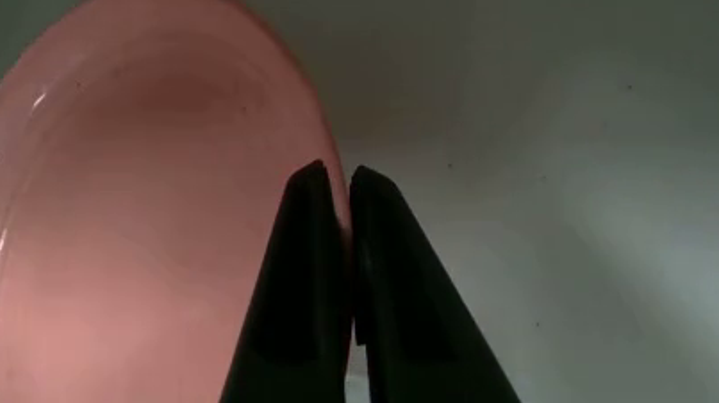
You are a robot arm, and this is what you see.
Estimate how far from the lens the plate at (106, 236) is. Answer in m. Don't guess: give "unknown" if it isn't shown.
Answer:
About 0.166 meters.
